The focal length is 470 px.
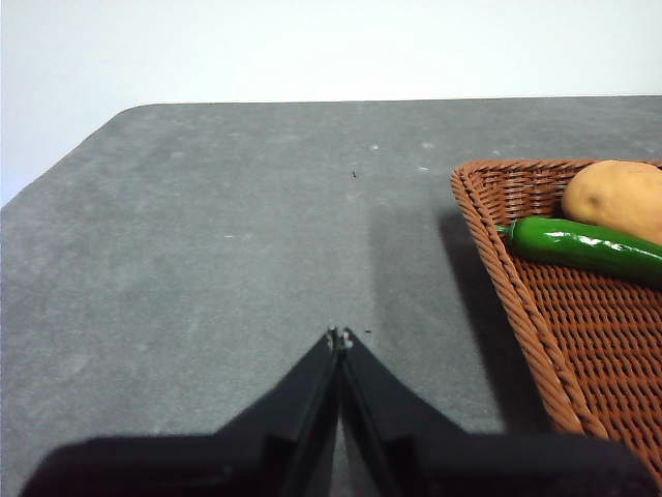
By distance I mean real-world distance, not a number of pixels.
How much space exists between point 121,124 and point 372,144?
361 mm

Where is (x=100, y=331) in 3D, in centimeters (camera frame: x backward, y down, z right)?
(-31.0, 5.4, -15.6)

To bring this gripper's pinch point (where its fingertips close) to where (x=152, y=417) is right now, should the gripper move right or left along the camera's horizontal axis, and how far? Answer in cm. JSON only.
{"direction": "left", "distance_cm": 10.0}

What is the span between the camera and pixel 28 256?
1.266 feet

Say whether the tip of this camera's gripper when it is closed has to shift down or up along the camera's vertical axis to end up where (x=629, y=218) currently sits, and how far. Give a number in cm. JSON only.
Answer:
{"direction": "up", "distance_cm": 4.8}

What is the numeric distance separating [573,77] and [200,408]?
2.462 ft

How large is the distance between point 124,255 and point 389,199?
24.5 cm

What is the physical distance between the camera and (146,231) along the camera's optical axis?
0.417 m

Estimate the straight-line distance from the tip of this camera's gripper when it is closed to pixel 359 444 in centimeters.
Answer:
4.1

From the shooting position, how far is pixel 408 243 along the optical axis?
1.303 ft

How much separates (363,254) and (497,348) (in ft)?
0.435

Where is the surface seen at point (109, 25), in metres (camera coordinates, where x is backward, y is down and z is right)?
(-0.677, -0.321, -0.329)

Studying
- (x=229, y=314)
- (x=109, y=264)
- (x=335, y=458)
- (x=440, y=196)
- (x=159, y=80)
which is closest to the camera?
(x=335, y=458)

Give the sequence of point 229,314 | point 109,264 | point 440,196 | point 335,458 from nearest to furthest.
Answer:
point 335,458 < point 229,314 < point 109,264 < point 440,196

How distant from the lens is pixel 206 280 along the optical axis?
0.357 meters

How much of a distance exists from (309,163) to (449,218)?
0.618ft

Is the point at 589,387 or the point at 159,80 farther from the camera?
the point at 159,80

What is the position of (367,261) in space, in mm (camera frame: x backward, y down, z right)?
(-375, 10, 23)

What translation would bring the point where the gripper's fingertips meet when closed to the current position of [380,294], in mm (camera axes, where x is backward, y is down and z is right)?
(-208, 6, 30)

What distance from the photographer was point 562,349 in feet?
0.919

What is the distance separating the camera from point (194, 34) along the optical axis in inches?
27.19

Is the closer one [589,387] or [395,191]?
[589,387]

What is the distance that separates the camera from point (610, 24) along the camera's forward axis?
0.703 metres

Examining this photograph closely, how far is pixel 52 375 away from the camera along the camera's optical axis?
0.279m

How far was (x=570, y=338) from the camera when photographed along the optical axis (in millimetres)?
288

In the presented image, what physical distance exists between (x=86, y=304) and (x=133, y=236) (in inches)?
3.63

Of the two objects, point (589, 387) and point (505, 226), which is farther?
point (505, 226)
